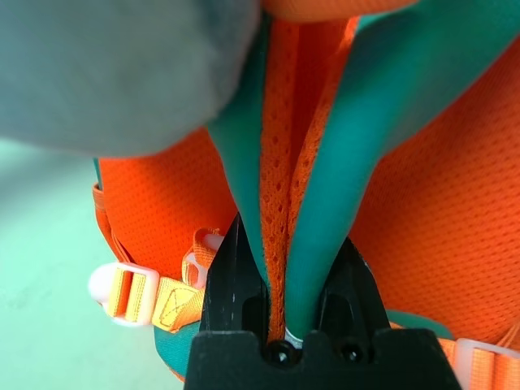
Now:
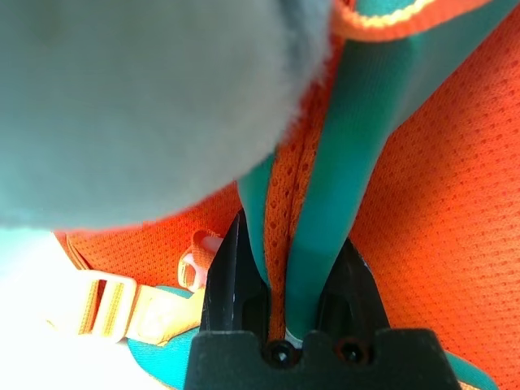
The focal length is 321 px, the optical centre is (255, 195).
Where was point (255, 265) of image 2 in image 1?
on the gripper
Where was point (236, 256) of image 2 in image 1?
on the gripper
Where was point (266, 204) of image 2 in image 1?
moved
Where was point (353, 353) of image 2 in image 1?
on the gripper
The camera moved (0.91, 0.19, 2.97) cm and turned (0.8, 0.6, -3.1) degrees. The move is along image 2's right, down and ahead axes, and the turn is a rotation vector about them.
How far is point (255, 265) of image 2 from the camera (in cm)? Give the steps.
Match in image 1: it moves with the camera, so can't triangulate
Estimated depth ≈ 8.5 cm
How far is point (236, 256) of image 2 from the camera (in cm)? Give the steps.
Match in image 1: it moves with the camera, so can't triangulate
Estimated depth ≈ 8.8 cm
